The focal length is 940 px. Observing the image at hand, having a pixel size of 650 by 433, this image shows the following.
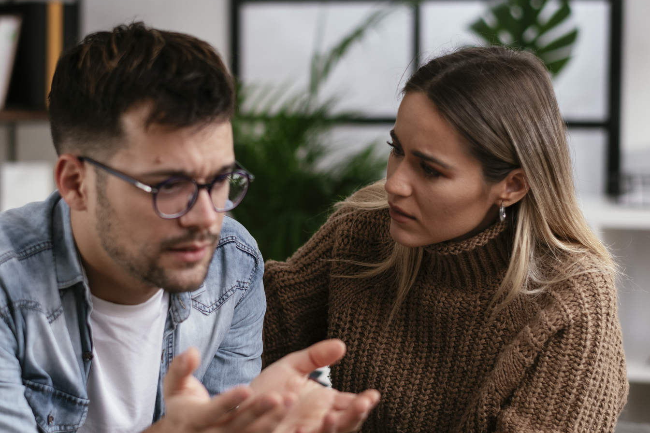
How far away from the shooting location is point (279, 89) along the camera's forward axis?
3.38m

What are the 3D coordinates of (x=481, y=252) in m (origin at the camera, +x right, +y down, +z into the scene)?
(0.25, 0.06, 1.54)

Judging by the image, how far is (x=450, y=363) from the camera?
156cm

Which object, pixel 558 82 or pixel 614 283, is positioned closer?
pixel 614 283

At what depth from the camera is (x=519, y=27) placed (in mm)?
2823

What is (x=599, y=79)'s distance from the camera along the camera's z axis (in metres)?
3.17

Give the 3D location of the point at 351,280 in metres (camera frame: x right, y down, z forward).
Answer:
(0.05, 0.11, 1.64)

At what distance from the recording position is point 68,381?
46.9 inches

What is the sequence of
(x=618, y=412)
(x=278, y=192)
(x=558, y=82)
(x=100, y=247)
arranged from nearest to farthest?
(x=100, y=247) < (x=618, y=412) < (x=278, y=192) < (x=558, y=82)

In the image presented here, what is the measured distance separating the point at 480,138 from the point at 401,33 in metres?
1.92

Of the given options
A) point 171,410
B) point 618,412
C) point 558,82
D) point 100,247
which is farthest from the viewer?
point 558,82

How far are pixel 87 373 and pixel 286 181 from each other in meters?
1.43

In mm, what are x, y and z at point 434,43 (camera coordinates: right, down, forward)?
(375, -596, 3291)

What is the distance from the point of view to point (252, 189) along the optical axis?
8.52 feet

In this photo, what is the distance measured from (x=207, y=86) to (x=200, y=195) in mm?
132

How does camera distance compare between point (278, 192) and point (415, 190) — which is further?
point (278, 192)

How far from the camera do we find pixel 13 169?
3051mm

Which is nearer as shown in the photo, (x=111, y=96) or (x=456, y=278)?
(x=111, y=96)

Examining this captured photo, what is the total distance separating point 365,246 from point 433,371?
0.82 ft

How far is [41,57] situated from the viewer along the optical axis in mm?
2915

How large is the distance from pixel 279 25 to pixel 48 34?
862 millimetres

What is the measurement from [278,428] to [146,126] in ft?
1.25

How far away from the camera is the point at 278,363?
1.15 metres
